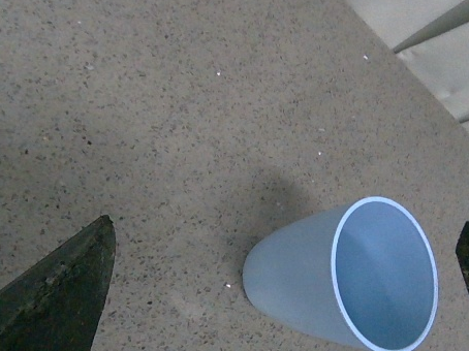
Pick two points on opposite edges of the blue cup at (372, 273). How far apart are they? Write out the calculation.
Actual size ≈ 10.9 cm
Edges: (257, 243), (437, 290)
Size in pixels = sqrt((437 - 257)^2 + (290 - 243)^2) = 186 px
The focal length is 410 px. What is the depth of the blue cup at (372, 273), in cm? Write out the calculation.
Distance from the camera = focal length * actual size / size in pixels = 410 * 10.9 / 186 = 24.0 cm
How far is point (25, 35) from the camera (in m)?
0.248
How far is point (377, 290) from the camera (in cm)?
24.8
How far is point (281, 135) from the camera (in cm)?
33.6
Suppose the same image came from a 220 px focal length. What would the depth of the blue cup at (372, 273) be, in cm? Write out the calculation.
Distance from the camera = focal length * actual size / size in pixels = 220 * 10.9 / 186 = 12.9 cm
